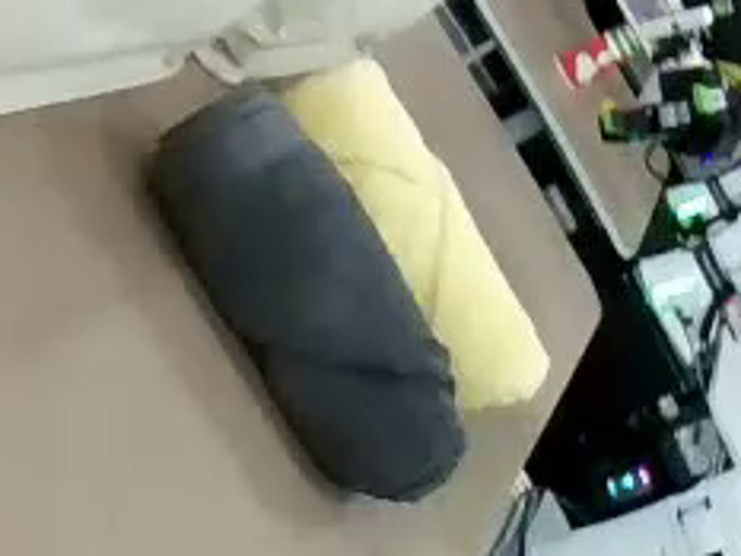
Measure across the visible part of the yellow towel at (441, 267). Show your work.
Physical span ≈ 22.2 cm
Opposite edges: (329, 71), (519, 402)
Apparent span = √((519 − 329)² + (402 − 71)²) = 382 px
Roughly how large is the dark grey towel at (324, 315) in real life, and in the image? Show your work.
Physical span ≈ 20.4 cm
Opposite edges: (199, 112), (431, 488)
Apparent span = √((431 − 199)² + (488 − 112)²) = 442 px
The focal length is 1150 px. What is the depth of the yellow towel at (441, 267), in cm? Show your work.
Distance = focal length × physical span / apparent span = 1150 × 22.2 / 382 = 66.8 cm
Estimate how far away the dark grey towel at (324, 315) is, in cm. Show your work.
Distance = focal length × physical span / apparent span = 1150 × 20.4 / 442 = 53.1 cm
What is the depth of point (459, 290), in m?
0.651
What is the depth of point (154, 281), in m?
0.513
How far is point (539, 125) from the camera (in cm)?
202.8
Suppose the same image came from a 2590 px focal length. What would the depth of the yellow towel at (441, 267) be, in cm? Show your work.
Distance = focal length × physical span / apparent span = 2590 × 22.2 / 382 = 150.5 cm
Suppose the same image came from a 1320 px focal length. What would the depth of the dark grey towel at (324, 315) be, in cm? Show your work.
Distance = focal length × physical span / apparent span = 1320 × 20.4 / 442 = 60.9 cm
